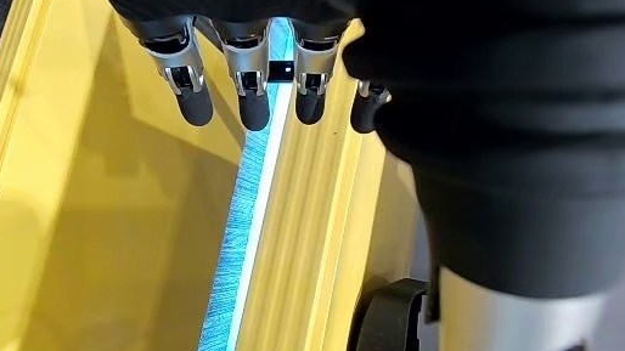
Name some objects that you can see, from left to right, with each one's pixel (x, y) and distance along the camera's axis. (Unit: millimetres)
- black plastic part: [196, 107], 156 mm
- black plastic part: [254, 111], 163 mm
- black plastic part: [309, 106], 158 mm
- black plastic part: [361, 126], 153 mm

